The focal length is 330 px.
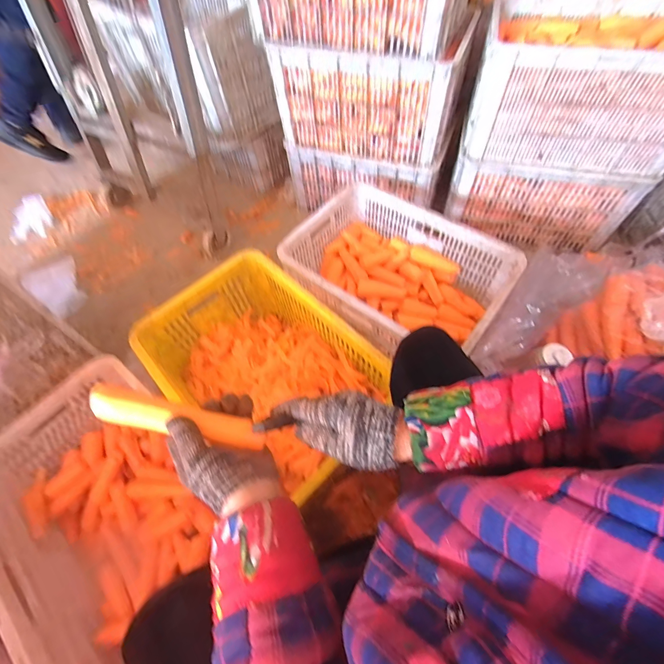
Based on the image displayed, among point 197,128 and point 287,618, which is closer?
point 287,618

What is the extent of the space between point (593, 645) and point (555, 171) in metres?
1.104

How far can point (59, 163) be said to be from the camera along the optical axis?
1589 millimetres

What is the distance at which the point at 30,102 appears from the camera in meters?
1.375

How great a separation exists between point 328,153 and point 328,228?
285 mm

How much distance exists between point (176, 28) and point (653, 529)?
3.727ft

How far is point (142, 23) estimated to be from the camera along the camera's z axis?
0.924 m

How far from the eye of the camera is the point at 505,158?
940mm

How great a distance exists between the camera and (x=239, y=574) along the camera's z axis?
267mm

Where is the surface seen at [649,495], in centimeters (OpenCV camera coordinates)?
(14.6, 7.5, 15.4)

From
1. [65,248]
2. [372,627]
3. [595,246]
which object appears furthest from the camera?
[65,248]

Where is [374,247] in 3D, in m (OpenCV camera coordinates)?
(0.130, -0.257, 1.022)

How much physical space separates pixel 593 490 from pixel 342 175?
3.787 feet

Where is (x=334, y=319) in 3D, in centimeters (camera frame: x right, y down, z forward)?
(0.4, -2.6, 72.4)

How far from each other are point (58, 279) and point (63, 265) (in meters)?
0.063

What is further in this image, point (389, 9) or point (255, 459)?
point (389, 9)

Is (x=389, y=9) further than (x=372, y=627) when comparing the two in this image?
Yes

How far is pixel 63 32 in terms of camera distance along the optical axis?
103.6cm

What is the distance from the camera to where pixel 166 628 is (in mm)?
379

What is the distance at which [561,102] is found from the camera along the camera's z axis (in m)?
0.818

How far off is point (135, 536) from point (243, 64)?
1.275 m

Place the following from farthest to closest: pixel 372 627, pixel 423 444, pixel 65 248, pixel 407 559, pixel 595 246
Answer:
pixel 65 248
pixel 595 246
pixel 423 444
pixel 407 559
pixel 372 627

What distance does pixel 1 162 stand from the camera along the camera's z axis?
169.1 cm
